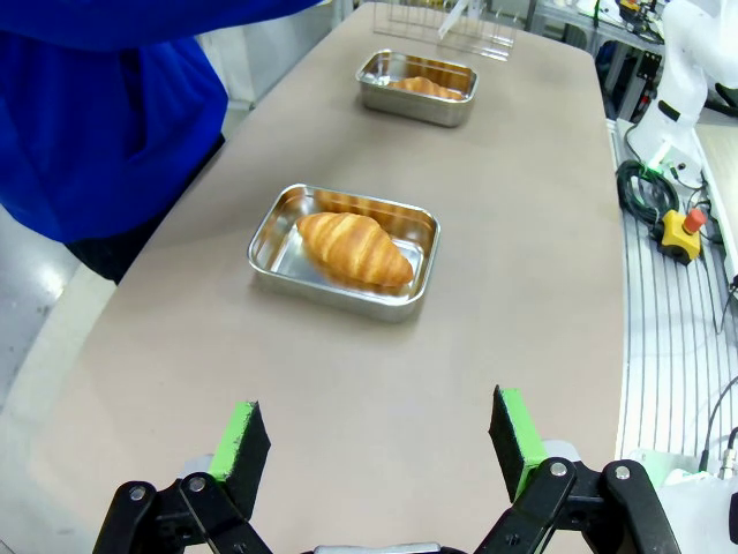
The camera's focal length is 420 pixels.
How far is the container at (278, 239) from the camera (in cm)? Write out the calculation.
Real span ≈ 12.7 cm
Edges: (328, 304), (356, 196)
Span in the image = √((356 − 328)² + (304 − 196)²) = 112 px
Depth = focal length × real span ÷ span in the image = 420 × 12.7 ÷ 112 = 47.6 cm
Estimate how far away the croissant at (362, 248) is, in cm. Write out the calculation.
Real span ≈ 13.0 cm
Edges: (298, 229), (408, 262)
Span in the image = √((408 − 298)² + (262 − 229)²) = 115 px
Depth = focal length × real span ÷ span in the image = 420 × 13.0 ÷ 115 = 47.5 cm
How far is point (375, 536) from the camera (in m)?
0.321
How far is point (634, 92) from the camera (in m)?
1.590
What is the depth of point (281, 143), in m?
0.593
